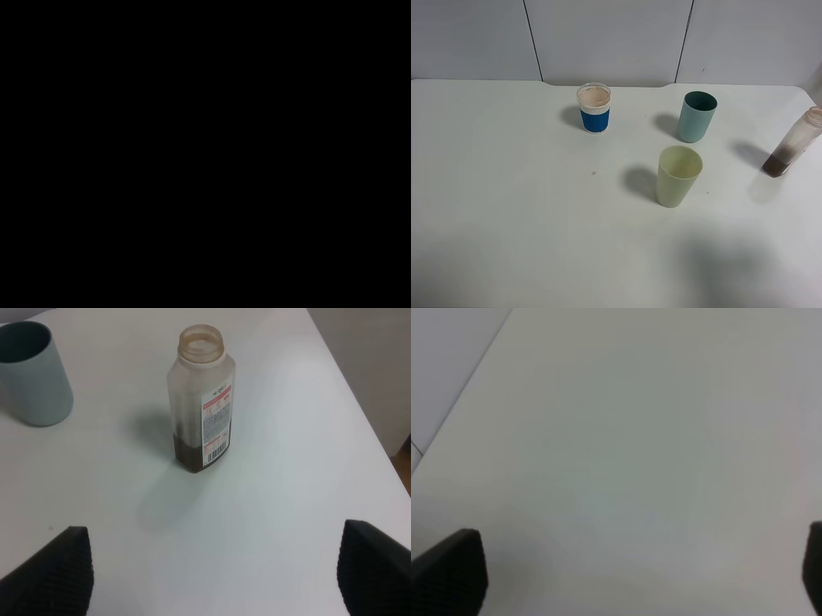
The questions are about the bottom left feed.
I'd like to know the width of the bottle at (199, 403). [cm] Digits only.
6.1
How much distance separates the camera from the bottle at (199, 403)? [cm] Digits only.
33.9
